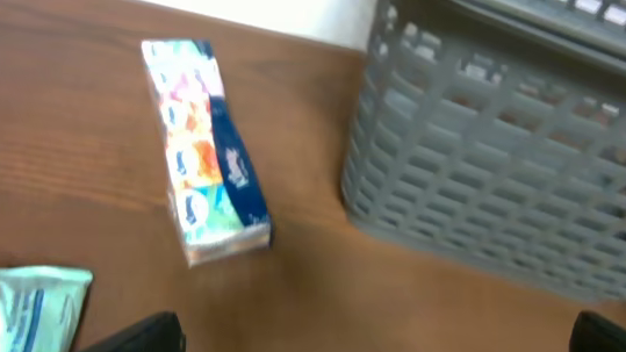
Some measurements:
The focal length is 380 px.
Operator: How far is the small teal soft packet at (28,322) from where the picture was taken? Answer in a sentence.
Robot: Looking through the camera, the small teal soft packet at (28,322) is about 246 millimeters away.
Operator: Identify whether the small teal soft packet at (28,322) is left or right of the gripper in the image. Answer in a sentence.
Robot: Aligning the TCP with the small teal soft packet at (28,322) requires a shift to the left.
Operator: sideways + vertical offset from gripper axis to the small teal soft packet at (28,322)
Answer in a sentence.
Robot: To line the gripper up with the small teal soft packet at (28,322) in its own frame, it should move 219 millimeters left and 109 millimeters down.
